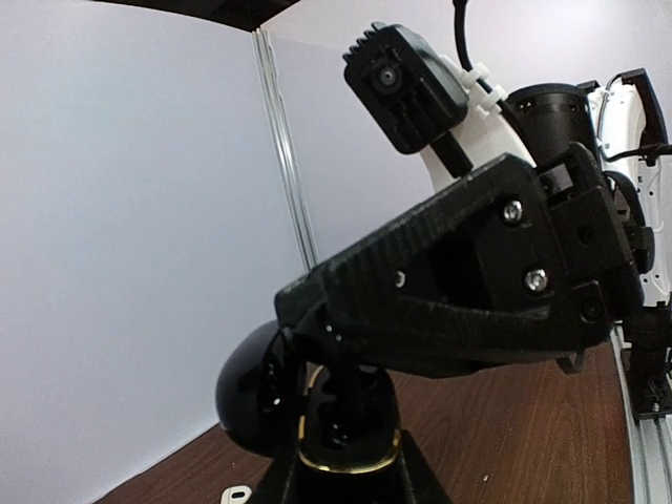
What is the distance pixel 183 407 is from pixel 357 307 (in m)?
0.692

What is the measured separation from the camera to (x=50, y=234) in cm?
44.9

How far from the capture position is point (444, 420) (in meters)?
0.504

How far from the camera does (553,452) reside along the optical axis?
356 mm

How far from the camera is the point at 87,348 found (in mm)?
481

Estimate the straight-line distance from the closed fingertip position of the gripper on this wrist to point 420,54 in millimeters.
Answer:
139

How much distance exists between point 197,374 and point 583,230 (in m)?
0.714

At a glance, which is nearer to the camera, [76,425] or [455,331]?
[455,331]

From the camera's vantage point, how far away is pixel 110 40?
20.71 inches

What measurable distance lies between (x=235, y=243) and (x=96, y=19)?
0.611 meters

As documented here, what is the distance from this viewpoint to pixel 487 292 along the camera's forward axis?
0.329 feet

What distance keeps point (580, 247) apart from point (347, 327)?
80 millimetres

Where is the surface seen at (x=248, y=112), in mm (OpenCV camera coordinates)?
(-254, -395, 849)

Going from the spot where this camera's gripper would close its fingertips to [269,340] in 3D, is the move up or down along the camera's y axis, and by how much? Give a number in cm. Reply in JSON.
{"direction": "up", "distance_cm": 3.6}

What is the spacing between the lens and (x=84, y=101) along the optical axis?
495 millimetres

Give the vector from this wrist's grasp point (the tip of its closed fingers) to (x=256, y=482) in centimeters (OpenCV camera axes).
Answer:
(-13.2, 27.2, 35.3)

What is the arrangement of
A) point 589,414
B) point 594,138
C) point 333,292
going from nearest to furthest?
point 333,292 → point 594,138 → point 589,414

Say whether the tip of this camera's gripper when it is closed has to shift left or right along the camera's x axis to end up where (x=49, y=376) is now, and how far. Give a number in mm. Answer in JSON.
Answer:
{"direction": "left", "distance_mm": 479}

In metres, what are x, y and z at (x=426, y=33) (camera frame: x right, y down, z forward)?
(0.181, -0.510, 0.656)

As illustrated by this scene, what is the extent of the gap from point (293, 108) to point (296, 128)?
0.192 ft

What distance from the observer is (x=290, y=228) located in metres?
0.941

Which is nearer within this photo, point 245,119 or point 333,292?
point 333,292

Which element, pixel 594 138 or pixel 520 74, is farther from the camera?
pixel 520 74

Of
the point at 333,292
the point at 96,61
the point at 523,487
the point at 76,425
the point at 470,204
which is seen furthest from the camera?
the point at 96,61

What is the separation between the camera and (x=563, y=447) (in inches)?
14.00

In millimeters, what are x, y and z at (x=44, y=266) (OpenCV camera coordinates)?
(-492, 4, 436)
